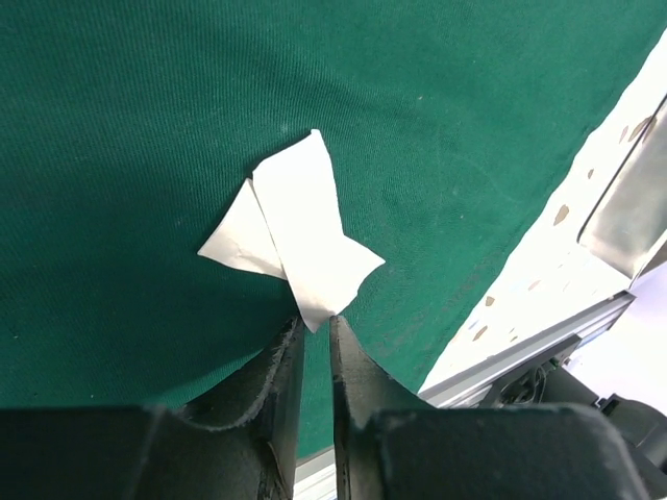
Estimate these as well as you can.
the spot at (534, 188) compared to the spot at (619, 23), nearer - the spot at (619, 23)
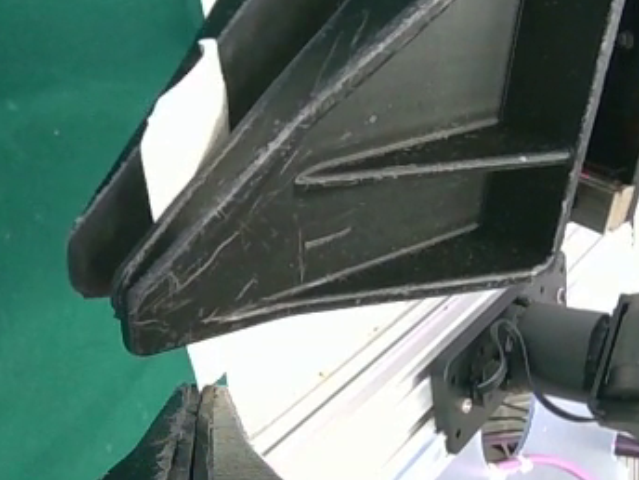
the spot at (160, 226) compared to the spot at (450, 177), nearer - the spot at (160, 226)
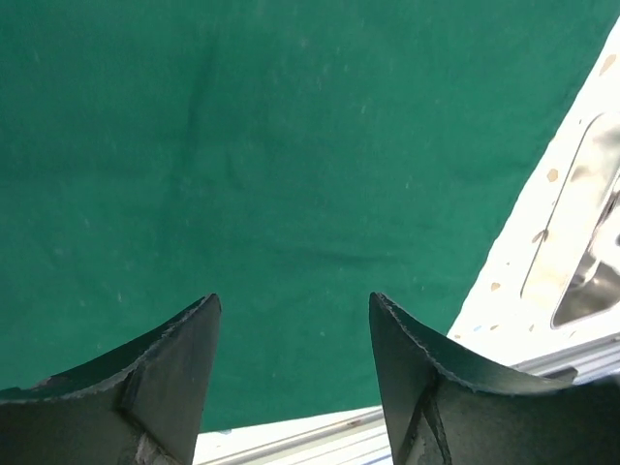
the spot at (50, 180) compared to the spot at (383, 303), nearer - the spot at (383, 303)
